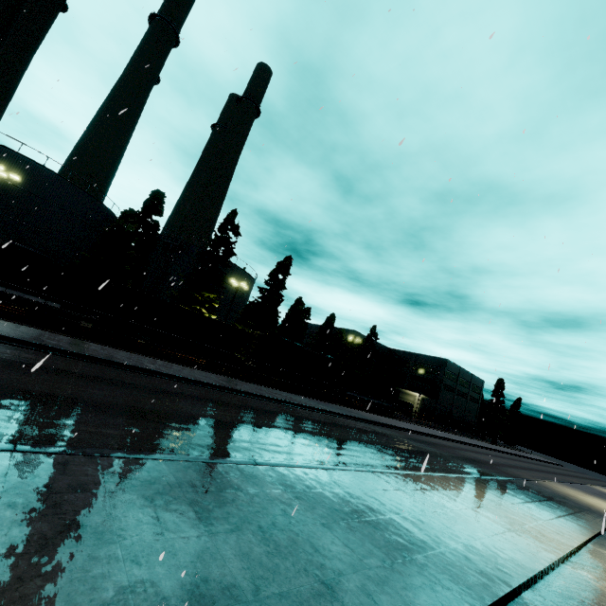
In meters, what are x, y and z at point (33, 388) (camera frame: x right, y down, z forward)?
(-7.97, 2.53, 8.96)

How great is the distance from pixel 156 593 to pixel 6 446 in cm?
387

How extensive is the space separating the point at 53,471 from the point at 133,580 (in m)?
2.63

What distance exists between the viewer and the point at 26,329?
1659cm

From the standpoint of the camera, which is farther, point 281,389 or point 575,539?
point 281,389

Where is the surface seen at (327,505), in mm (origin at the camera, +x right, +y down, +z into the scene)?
(560, 4691, 7031)

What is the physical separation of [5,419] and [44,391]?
109 inches

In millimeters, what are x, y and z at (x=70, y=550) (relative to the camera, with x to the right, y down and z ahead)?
(-2679, 2854, 3492)

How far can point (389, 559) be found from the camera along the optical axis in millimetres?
5602

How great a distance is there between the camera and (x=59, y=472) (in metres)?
4.87

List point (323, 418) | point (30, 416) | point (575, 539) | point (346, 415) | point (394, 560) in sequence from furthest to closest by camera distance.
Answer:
point (346, 415)
point (323, 418)
point (575, 539)
point (30, 416)
point (394, 560)

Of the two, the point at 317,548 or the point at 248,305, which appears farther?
the point at 248,305

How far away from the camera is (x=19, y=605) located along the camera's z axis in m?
2.74

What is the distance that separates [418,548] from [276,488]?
322 cm

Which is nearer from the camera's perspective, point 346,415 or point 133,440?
point 133,440

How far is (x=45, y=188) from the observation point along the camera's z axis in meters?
31.2

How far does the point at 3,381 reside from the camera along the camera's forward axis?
8.76 m

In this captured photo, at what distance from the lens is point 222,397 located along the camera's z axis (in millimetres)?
17641

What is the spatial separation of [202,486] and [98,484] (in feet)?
5.97

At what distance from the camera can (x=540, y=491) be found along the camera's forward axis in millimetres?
20172

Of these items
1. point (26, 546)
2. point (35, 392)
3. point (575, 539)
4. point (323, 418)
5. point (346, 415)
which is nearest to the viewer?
point (26, 546)

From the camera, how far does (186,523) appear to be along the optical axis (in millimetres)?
4676

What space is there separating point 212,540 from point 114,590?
154 centimetres
